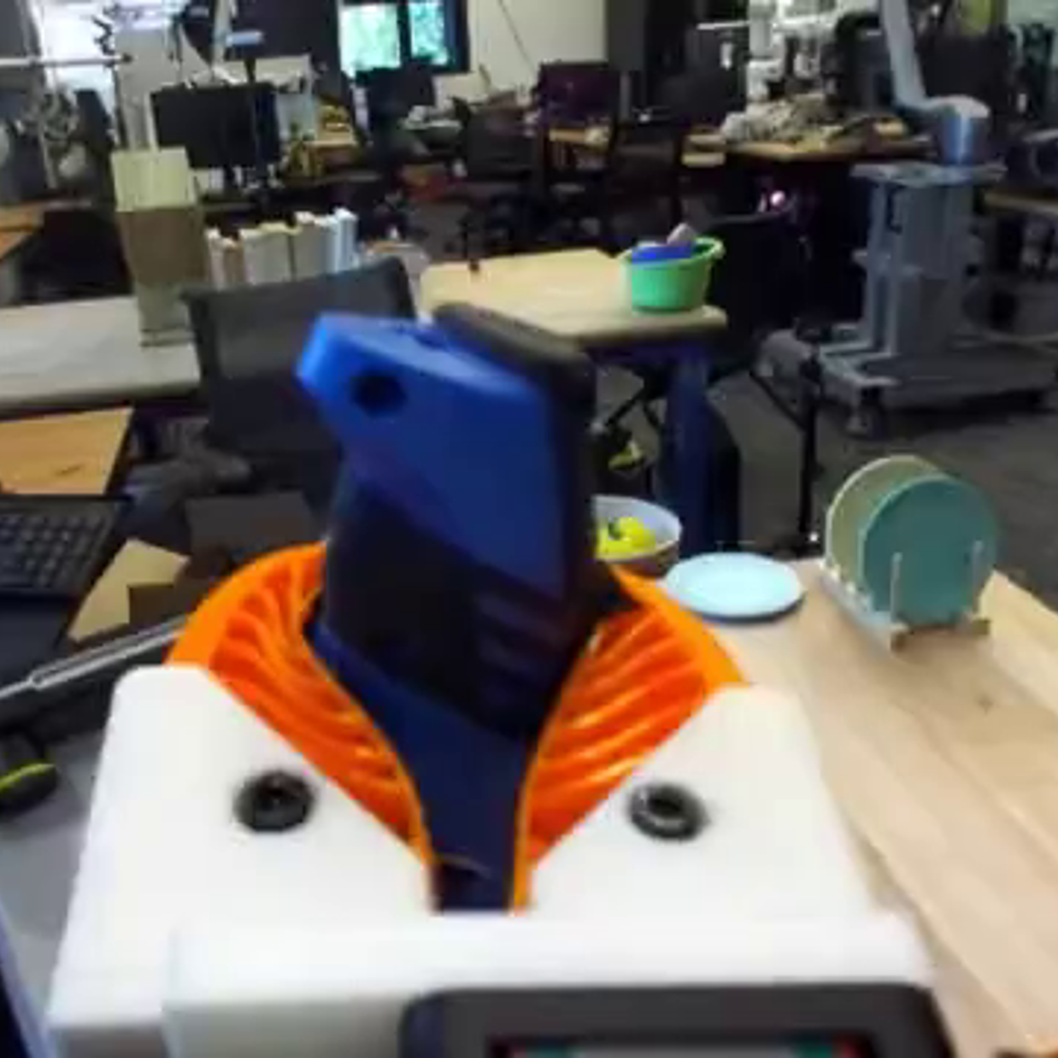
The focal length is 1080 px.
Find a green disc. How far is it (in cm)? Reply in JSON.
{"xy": [930, 527], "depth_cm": 81.5}
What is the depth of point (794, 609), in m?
0.885
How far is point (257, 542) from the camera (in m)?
1.250
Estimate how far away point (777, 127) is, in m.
3.814
